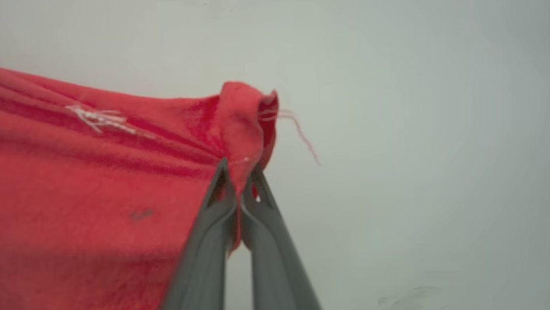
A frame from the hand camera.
[request] Quick one: depth of the spot at pixel (146, 76) (centimetres)?
[reply] 24.6
[request] Pick the nearer of the spot at pixel (431, 238) and the spot at pixel (13, 164).
[reply] spot at pixel (13, 164)
[request] How far away does the spot at pixel (546, 107) sit from the point where this was shot (centimetres)?
[reply] 35.6
[request] Quick one: depth of the spot at pixel (323, 236) (centimetres)?
[reply] 34.8
